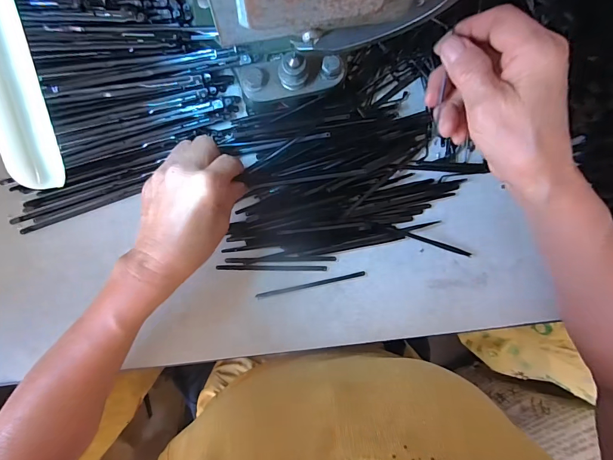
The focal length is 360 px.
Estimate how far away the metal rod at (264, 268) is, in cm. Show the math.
Edges: (216, 267), (327, 269)
True size ~ 10.1 cm
Size in the image = sqrt((327 - 216)**2 + (269 - 267)**2) = 111 px
Depth = focal length * true size / size in the image = 360 * 10.1 / 111 = 32.8 cm
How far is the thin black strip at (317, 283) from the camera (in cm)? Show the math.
Edges: (255, 297), (365, 273)
True size ~ 10.2 cm
Size in the image = sqrt((365 - 255)**2 + (297 - 273)**2) = 113 px
Depth = focal length * true size / size in the image = 360 * 10.2 / 113 = 32.5 cm
